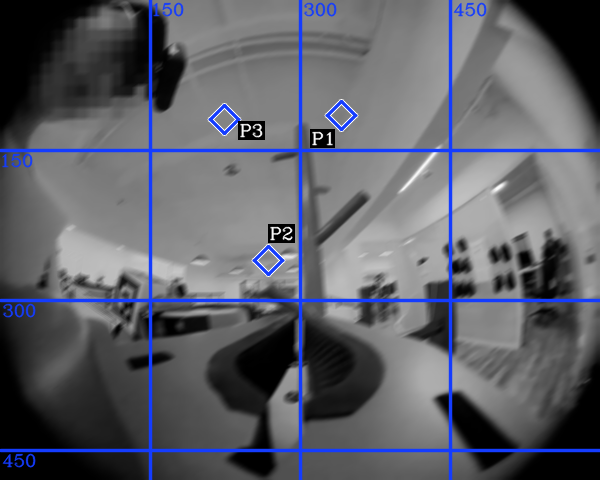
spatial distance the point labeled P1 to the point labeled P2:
6.1 meters
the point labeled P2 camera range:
6.6 meters
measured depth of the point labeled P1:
1.7 meters
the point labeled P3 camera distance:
1.6 meters
